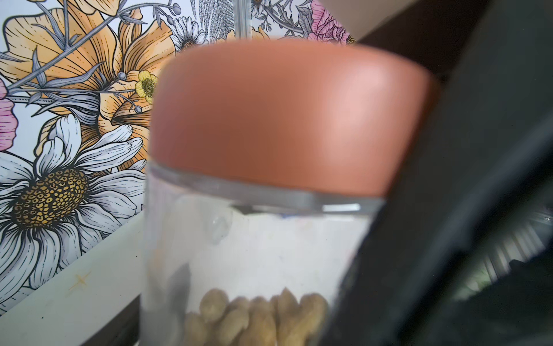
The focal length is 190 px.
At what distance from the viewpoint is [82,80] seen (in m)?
0.329

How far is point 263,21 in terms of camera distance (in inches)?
23.15

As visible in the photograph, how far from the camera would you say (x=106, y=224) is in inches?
16.56

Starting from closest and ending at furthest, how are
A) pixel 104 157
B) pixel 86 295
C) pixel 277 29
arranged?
1. pixel 86 295
2. pixel 104 157
3. pixel 277 29

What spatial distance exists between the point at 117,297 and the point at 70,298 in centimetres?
7.7

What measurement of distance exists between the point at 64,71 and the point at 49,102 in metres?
0.051

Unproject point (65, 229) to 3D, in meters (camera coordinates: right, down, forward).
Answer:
(-0.380, 0.109, 0.359)

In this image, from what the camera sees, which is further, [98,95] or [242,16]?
[242,16]

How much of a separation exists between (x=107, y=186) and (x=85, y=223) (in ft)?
0.252

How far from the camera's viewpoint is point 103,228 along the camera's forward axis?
1.374 feet

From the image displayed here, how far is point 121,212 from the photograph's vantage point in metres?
0.446

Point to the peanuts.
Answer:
(254, 317)

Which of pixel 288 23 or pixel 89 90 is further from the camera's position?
pixel 288 23

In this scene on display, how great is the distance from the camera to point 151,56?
41.4cm

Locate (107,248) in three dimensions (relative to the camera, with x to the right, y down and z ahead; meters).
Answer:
(-0.335, 0.155, 0.398)

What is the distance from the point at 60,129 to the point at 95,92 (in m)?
0.079

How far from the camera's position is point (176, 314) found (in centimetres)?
7.3

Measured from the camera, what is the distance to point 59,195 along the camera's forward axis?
339 millimetres
